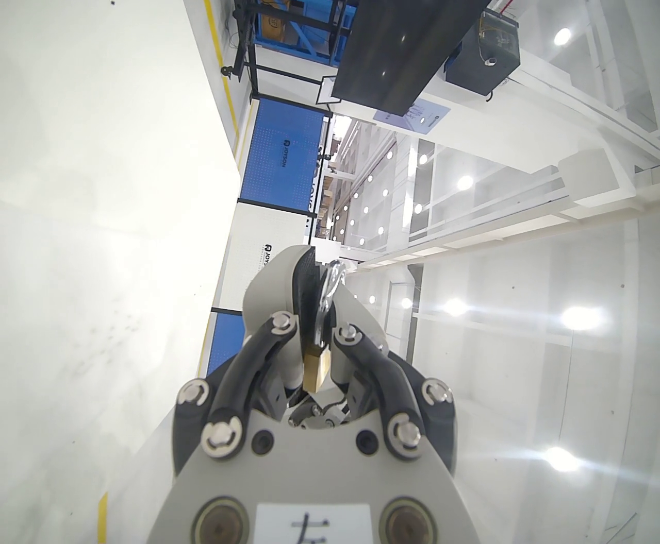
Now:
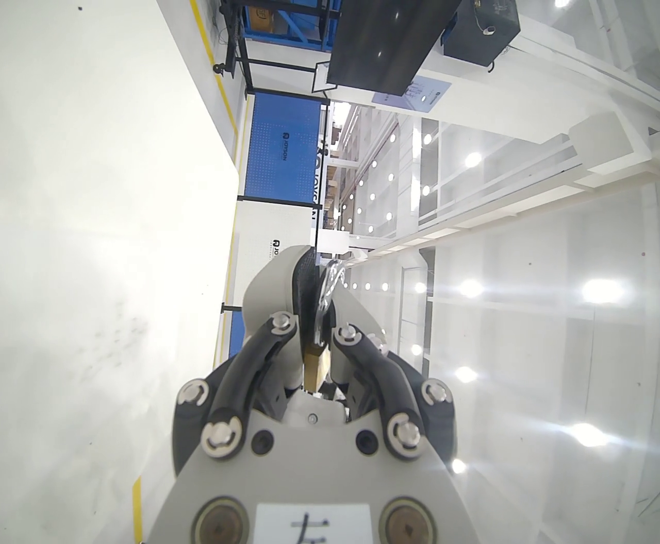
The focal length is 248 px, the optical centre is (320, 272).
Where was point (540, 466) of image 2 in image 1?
[513, 489]
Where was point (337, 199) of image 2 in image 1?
[331, 209]
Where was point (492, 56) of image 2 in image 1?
[491, 87]
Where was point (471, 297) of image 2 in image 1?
[455, 316]
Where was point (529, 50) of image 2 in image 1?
[527, 83]
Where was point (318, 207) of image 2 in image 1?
[313, 215]
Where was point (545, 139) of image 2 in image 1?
[535, 169]
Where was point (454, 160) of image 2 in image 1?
[446, 182]
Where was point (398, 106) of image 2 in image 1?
[398, 125]
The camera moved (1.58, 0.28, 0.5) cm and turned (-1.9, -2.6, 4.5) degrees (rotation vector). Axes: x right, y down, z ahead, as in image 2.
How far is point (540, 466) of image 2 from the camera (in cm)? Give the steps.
Same point in image 1: (513, 489)
Lens distortion: too large to triangulate
Estimated depth ~ 548.2 cm
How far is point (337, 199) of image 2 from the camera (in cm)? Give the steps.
Same point in image 1: (331, 209)
Lens distortion: small
Corrected for the turn = (331, 209) rotated by (1.9, 2.6, -4.5) degrees = (337, 199)
Parallax in x = 337 - 337 = 0 px, too small to triangulate
Estimated depth ~ 1097.4 cm
